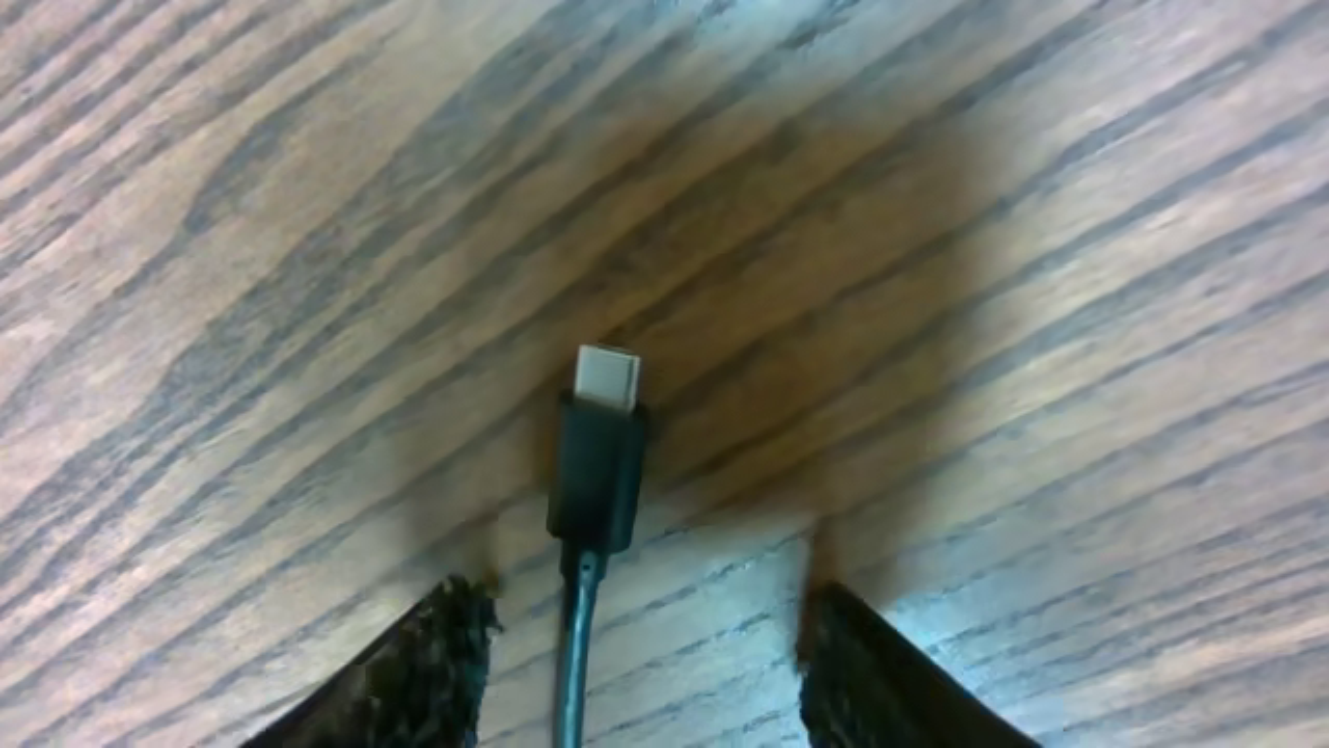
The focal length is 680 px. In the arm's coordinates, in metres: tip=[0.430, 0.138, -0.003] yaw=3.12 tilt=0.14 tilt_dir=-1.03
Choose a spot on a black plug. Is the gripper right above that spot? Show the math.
Black plug: at (603, 433)
Going straight down, the gripper lands at: (658, 603)
Gap right in the image ≈ -0.007 m
Gap up in the image ≈ 0.029 m
Image right, in the arm's axes = (cos(yaw), sin(yaw)) = (cos(3.12), sin(3.12)) = (-1.000, 0.022)
Image up, in the arm's axes = (-sin(yaw), cos(yaw)) = (-0.022, -1.000)
Move = gap right × image right + gap up × image up = -0.007 × (-1.000, 0.022) + 0.029 × (-0.022, -1.000) = (0.006, -0.029) m
New position = tip + move = (0.430, 0.138) + (0.006, -0.029) = (0.436, 0.109) m
Distance to move = √(0.006² + (-0.029)²) = 0.030 m
Lined up (within 0.02 m)? 0.030 ≥ 0.02, so no
